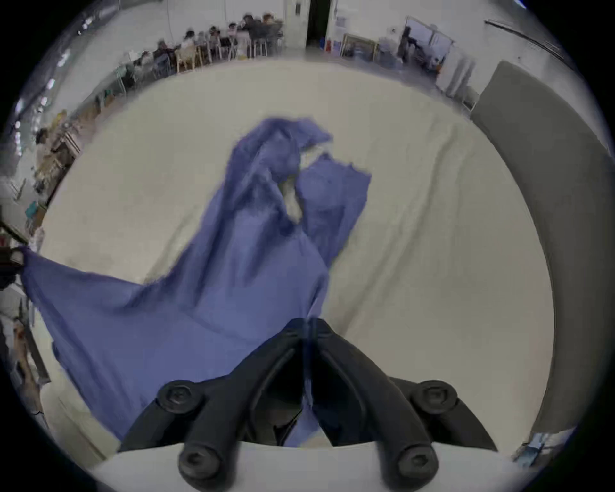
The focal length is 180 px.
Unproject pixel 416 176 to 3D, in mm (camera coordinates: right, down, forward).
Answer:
(172, -110, 241)

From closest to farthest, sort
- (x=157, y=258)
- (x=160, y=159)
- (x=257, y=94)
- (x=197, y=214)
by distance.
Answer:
(x=157, y=258)
(x=197, y=214)
(x=160, y=159)
(x=257, y=94)

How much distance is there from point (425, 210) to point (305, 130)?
24.9 centimetres

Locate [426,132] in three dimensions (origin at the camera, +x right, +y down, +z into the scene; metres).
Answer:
(0.281, -0.268, 0.315)

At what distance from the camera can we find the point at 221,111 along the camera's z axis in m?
0.299

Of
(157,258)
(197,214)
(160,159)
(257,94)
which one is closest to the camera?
(157,258)

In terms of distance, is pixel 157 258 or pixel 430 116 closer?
pixel 157 258

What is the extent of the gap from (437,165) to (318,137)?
0.756 ft

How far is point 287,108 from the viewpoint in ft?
0.984

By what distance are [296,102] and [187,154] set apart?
0.249 m

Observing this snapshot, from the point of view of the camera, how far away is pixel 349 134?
0.887ft

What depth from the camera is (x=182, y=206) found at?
199 millimetres

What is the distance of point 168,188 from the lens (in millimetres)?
210

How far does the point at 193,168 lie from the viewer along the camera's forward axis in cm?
22.5

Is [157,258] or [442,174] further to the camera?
[442,174]

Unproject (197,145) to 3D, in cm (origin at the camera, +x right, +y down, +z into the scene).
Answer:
(-19.0, -17.4, 24.7)

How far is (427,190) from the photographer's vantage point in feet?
0.763

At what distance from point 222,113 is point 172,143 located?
0.401 ft

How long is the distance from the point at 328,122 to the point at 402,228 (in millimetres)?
232

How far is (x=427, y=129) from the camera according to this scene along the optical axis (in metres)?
0.327

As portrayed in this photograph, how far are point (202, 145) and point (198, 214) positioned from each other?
14.7 centimetres

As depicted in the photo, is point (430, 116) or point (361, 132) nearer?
point (361, 132)
